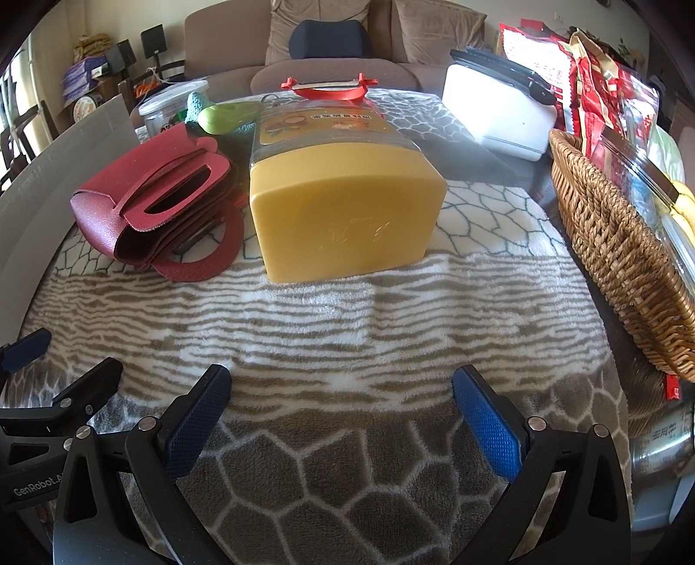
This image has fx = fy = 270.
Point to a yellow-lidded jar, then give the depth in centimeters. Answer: <343, 209>, 10.7 cm
